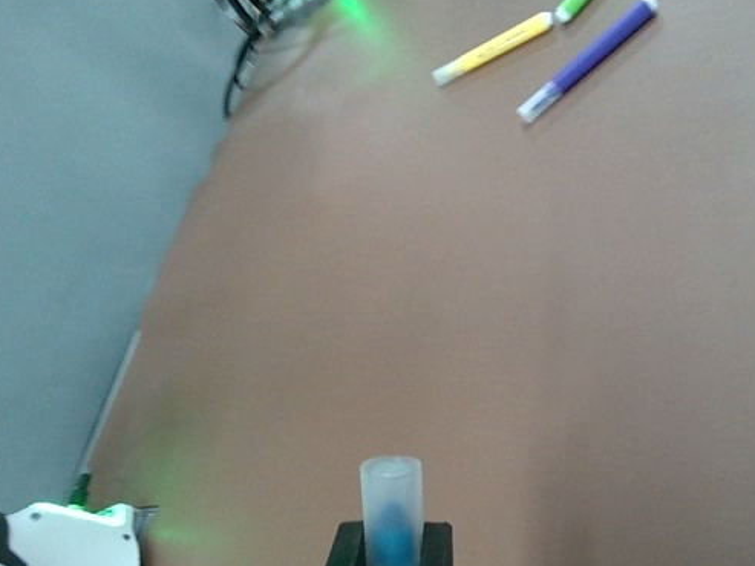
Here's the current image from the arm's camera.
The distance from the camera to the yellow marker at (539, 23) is 54.7 cm.
